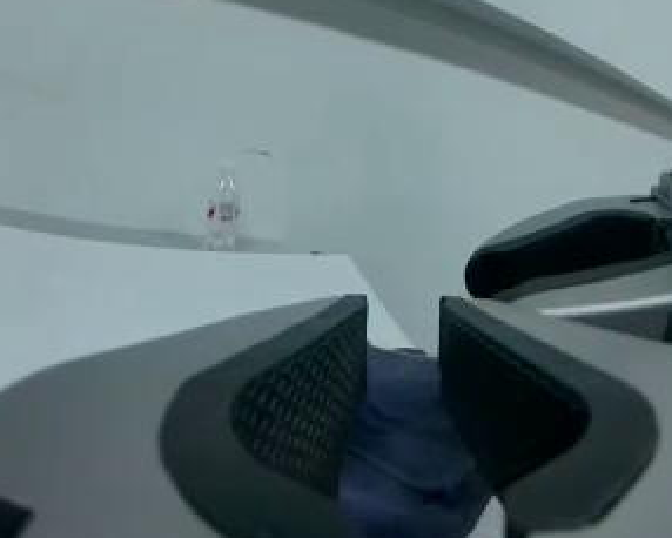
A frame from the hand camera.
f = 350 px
1. Could you estimate how far point (527, 120) is from the camera (cm)? Answer in JSON.
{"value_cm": 99.1}
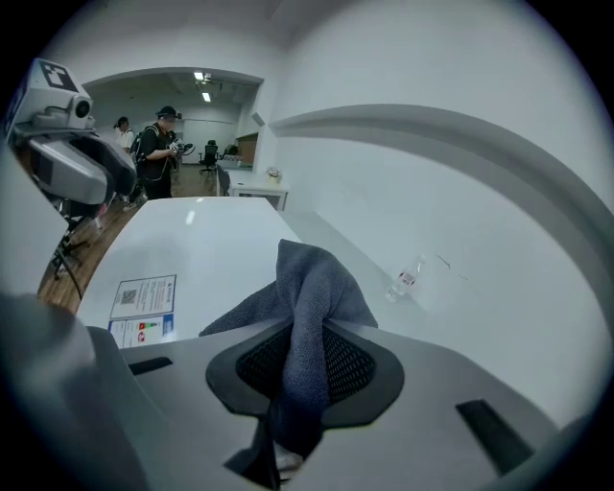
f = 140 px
2. Could you estimate how far point (267, 193) is from the camera (cm)? Answer in JSON.
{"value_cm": 144.1}
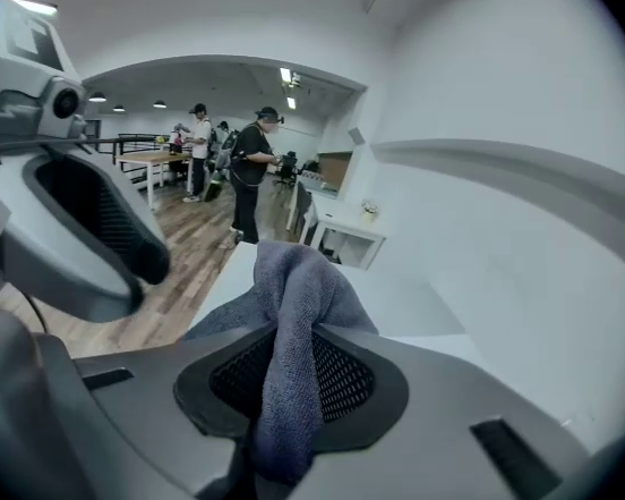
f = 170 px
3. Could you estimate how far point (394, 226) is from the camera (cm)? Answer in JSON.
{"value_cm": 127.8}
